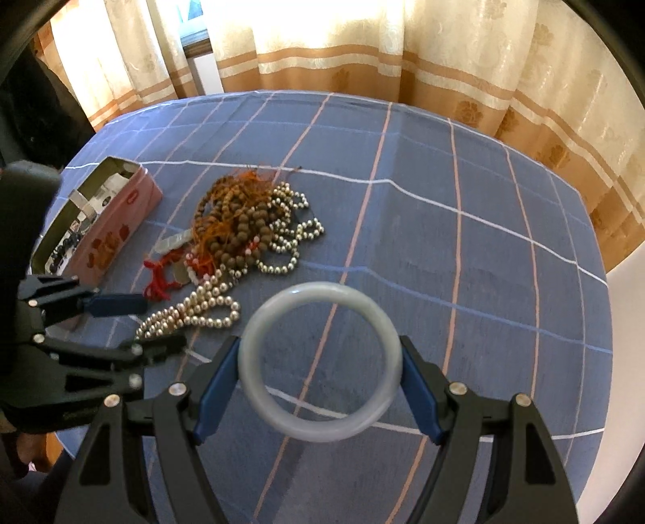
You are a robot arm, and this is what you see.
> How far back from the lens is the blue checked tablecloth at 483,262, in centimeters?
Estimated at 17 cm.
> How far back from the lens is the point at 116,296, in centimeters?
Estimated at 15 cm.
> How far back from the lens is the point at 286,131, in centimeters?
Estimated at 26 cm.
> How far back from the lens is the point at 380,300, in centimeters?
Estimated at 16 cm.
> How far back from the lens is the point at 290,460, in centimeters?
Estimated at 12 cm.
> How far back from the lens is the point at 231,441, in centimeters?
Estimated at 13 cm.
